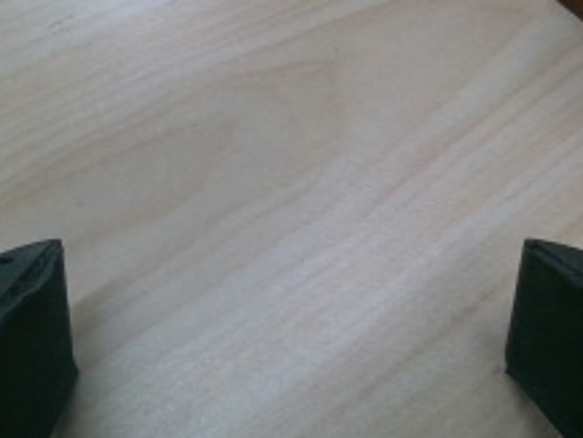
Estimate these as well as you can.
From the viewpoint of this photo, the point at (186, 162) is 12.4 cm away.
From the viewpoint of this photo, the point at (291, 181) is 12.4 cm away.
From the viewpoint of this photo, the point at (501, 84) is 14.2 cm away.
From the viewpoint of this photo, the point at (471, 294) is 11.5 cm away.
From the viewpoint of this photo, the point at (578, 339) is 8.0 cm away.
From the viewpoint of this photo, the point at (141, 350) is 10.3 cm away.
